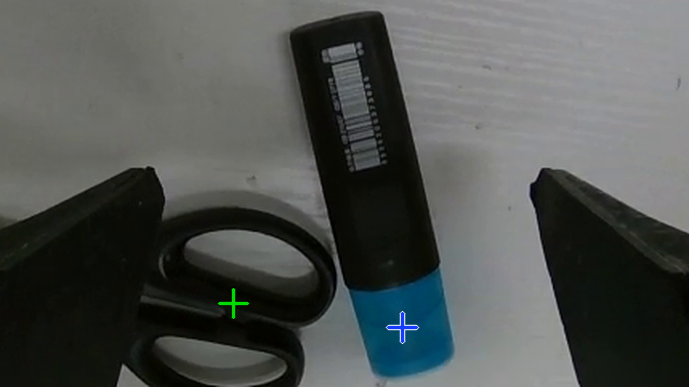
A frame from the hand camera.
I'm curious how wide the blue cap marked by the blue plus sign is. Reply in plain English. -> roughly 2.5 centimeters
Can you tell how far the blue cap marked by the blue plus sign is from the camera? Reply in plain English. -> Looks like 17.2 centimeters.
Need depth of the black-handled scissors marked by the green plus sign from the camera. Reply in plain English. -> Depth: 17.5 centimeters.
